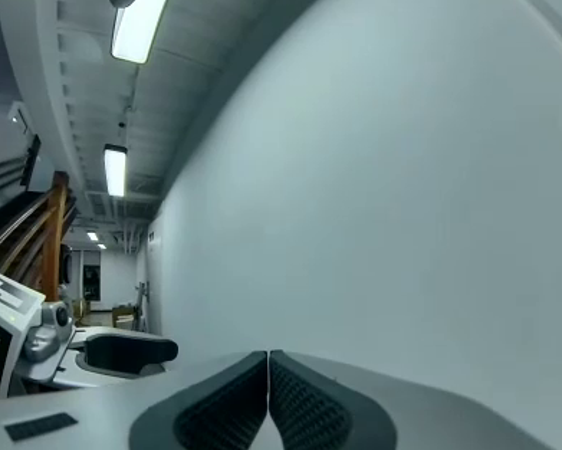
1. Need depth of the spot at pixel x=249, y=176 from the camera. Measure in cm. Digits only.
80.5
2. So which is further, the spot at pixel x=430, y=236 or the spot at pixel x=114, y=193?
spot at pixel x=114, y=193
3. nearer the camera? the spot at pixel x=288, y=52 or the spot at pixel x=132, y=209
spot at pixel x=288, y=52
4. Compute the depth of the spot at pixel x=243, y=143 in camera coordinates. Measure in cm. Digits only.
87.2
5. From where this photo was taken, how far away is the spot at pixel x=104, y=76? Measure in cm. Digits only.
107.0
